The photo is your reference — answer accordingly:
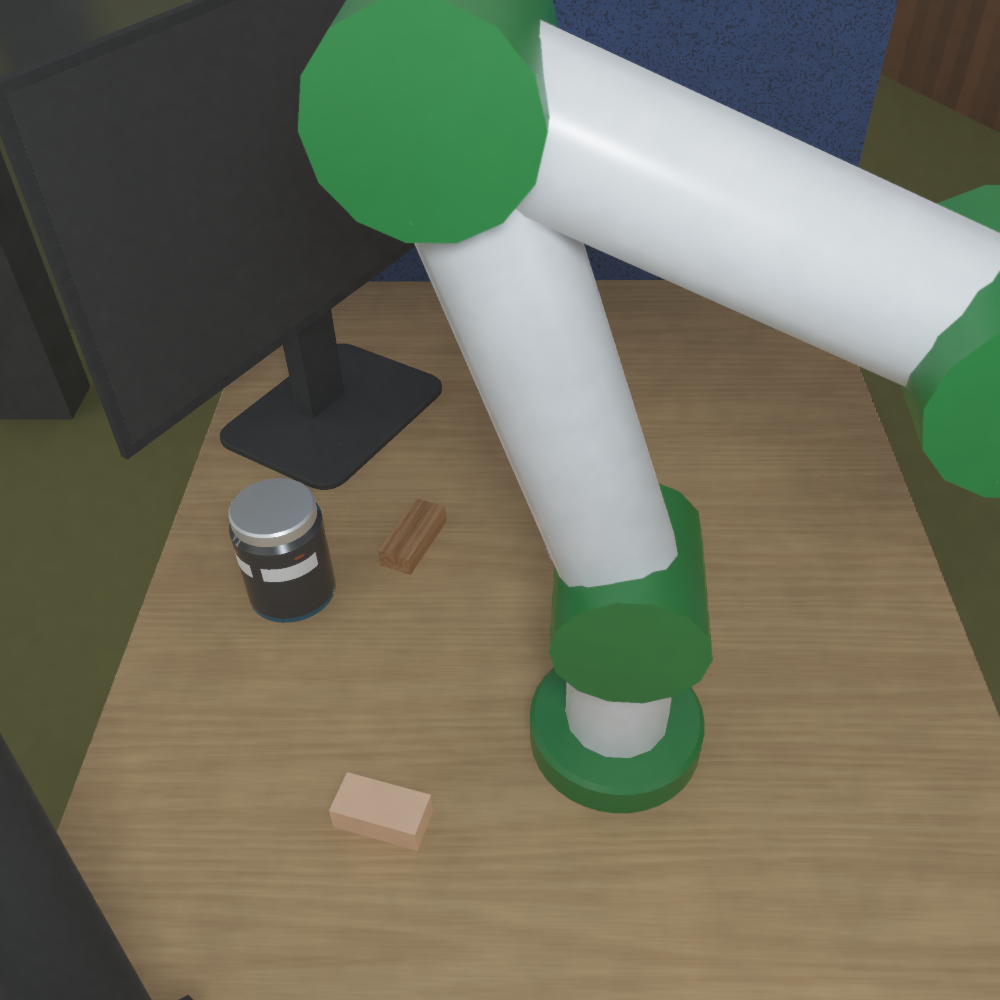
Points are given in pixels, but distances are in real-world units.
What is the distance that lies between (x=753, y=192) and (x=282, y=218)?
61.0 centimetres

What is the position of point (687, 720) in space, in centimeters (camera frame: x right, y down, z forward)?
(14.7, 17.3, 77.8)

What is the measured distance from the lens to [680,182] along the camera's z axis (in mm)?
425

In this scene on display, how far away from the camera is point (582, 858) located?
734 mm

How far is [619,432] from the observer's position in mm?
557

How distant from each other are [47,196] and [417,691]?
0.48m

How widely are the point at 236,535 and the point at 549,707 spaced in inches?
11.85

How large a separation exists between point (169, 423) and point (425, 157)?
55.7 cm

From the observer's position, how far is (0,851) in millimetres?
388

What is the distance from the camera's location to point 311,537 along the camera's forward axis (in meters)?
0.85

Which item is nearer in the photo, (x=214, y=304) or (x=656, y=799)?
(x=656, y=799)

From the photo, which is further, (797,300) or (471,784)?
(471,784)

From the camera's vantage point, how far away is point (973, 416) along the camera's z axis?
44.2 centimetres

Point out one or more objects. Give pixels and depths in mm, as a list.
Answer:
- monitor (206, 234): 858 mm
- jar (282, 550): 838 mm

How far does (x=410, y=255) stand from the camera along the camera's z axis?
1.30 metres

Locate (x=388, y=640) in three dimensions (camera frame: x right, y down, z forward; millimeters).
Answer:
(-100, 126, 887)

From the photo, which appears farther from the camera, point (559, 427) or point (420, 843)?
point (420, 843)

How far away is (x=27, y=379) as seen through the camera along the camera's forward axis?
2.50 metres
